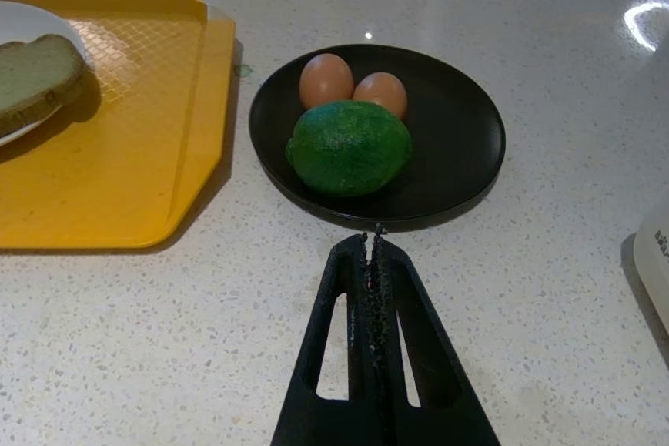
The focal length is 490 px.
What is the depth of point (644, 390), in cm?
30.5
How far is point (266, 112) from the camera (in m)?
0.397
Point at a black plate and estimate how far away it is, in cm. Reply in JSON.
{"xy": [445, 179], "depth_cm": 37.5}
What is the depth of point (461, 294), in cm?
33.4
